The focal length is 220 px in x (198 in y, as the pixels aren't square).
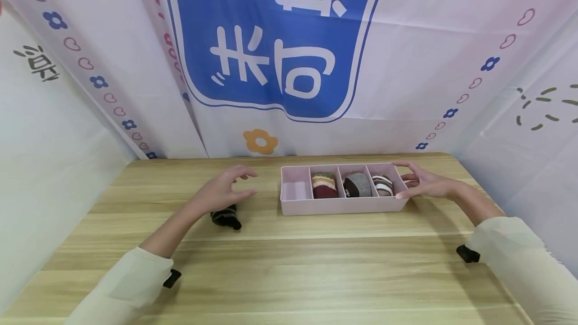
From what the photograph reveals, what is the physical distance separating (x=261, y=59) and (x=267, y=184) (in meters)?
0.332

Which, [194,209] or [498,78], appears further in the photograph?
[498,78]

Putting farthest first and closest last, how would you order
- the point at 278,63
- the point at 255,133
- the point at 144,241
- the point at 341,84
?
1. the point at 255,133
2. the point at 341,84
3. the point at 278,63
4. the point at 144,241

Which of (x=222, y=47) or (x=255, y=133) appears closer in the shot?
(x=222, y=47)

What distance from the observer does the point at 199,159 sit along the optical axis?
0.670 metres

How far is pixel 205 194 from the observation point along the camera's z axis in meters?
0.378

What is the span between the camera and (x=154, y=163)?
660mm

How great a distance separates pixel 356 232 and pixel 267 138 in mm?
363

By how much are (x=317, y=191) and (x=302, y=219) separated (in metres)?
0.081

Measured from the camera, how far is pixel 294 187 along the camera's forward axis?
0.578 metres

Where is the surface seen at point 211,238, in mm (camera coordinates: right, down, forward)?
(-182, 181, 467)

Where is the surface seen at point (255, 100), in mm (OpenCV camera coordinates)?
(-100, -171, 533)

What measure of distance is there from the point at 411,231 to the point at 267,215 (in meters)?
0.326

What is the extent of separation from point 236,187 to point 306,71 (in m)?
0.353

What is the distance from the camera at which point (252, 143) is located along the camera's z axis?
0.646 m

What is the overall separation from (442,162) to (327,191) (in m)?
0.370

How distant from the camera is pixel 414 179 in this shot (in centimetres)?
54.5

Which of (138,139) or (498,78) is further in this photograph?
(138,139)

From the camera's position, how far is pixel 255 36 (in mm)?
427

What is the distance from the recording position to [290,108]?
53.9 cm

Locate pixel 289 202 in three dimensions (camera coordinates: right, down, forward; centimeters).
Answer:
(-1.4, 9.8, 48.3)

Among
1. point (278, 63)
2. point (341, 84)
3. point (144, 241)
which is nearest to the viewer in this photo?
point (144, 241)

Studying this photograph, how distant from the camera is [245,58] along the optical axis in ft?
1.505
